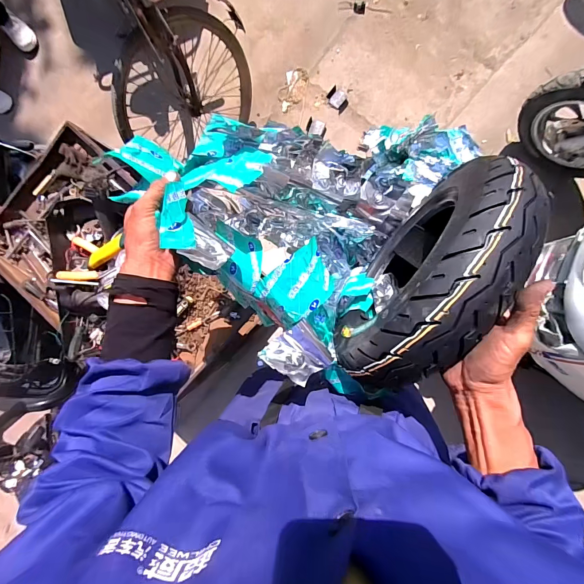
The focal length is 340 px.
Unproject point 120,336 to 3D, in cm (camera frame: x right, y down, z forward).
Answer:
(-19.6, 5.1, 38.4)

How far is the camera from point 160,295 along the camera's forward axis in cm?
40.5

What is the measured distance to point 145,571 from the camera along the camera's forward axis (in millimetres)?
206

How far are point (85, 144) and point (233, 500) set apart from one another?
882 mm

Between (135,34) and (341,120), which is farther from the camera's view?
(341,120)

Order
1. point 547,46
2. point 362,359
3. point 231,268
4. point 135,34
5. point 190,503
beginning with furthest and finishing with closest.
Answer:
point 547,46 → point 135,34 → point 231,268 → point 362,359 → point 190,503

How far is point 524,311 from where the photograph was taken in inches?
12.07

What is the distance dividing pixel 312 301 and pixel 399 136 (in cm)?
107.2

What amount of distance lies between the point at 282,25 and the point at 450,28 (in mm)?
665

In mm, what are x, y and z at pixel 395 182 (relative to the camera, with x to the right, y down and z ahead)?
(176, -187, 574)

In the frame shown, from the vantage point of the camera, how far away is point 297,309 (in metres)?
0.428

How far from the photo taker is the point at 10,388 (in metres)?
1.151

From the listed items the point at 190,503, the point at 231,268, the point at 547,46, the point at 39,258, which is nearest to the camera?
the point at 190,503

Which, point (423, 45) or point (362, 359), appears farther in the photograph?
point (423, 45)

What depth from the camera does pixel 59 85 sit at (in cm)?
148.4

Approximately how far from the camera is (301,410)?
1.512 feet

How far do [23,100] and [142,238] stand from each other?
1.682 metres

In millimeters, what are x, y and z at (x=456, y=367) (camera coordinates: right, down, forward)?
(178, 83, 365)

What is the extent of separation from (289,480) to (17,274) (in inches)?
35.95

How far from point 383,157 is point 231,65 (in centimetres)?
67.4

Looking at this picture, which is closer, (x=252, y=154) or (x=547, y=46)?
(x=252, y=154)

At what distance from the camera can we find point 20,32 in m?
1.458

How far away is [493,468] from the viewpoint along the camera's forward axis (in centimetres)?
34.4
